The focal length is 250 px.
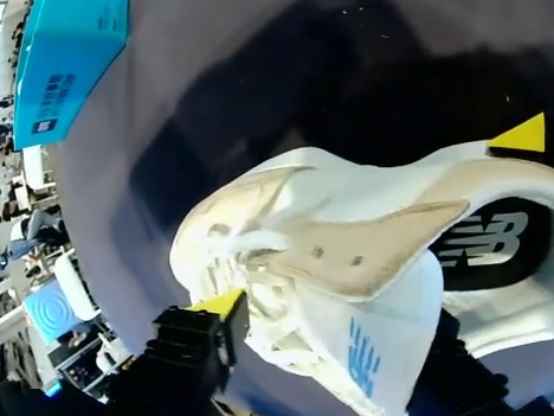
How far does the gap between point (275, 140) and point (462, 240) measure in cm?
14.0

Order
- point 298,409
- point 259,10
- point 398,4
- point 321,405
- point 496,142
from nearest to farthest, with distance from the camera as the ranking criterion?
point 496,142 < point 398,4 < point 259,10 < point 321,405 < point 298,409

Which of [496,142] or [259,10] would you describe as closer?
[496,142]

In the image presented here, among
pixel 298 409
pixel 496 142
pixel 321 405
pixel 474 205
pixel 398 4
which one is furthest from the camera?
pixel 298 409

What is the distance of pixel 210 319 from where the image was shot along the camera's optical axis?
80 millimetres

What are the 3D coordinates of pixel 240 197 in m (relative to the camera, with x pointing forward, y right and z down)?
(0.145, -0.021, -0.006)

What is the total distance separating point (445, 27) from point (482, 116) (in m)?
0.063

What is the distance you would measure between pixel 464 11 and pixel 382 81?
0.275ft

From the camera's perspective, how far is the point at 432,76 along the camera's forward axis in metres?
0.117

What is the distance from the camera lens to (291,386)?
0.276 m

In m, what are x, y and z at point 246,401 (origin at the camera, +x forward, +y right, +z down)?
(0.358, -0.068, 0.354)

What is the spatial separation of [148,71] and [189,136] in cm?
10.3

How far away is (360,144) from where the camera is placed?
153mm

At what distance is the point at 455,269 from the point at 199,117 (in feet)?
0.728

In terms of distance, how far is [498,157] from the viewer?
92 mm

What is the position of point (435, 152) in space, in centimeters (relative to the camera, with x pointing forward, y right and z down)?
(13.1, 9.8, -3.4)

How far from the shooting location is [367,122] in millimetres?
146

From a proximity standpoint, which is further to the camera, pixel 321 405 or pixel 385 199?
pixel 321 405

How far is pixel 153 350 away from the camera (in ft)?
0.204

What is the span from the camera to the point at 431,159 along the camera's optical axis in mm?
129

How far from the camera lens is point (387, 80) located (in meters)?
0.131

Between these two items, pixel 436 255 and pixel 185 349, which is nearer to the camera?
pixel 185 349

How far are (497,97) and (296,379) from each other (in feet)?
1.158
